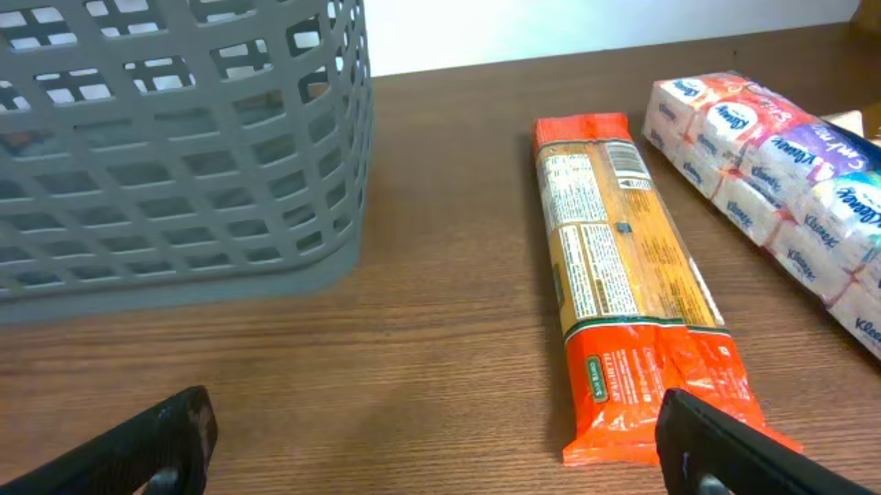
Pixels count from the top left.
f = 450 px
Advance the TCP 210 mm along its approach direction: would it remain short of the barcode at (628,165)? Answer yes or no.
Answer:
Yes.
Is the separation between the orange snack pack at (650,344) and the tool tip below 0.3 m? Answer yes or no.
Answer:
Yes.
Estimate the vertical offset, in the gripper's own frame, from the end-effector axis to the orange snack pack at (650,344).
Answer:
6.5 cm down.
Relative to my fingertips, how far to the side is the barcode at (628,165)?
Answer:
14.4 cm to the right.
